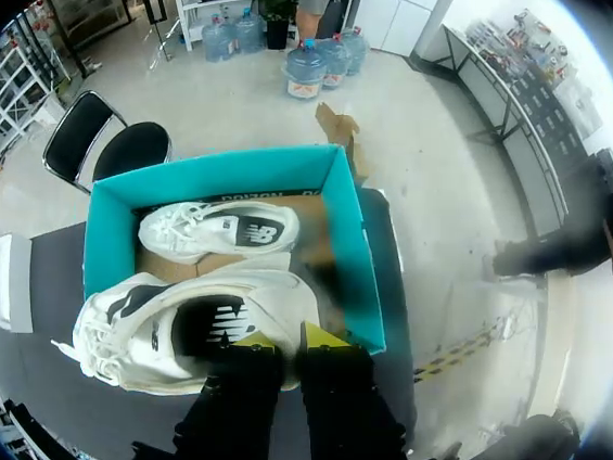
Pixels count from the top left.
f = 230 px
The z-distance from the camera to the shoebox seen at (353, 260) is 321 millimetres.
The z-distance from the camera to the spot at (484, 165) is 1655 millimetres.
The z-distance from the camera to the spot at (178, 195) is 361 millimetres.
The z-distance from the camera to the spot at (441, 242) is 1345 millimetres.
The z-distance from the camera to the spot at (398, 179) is 1420 millimetres.
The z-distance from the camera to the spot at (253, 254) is 321 millimetres.
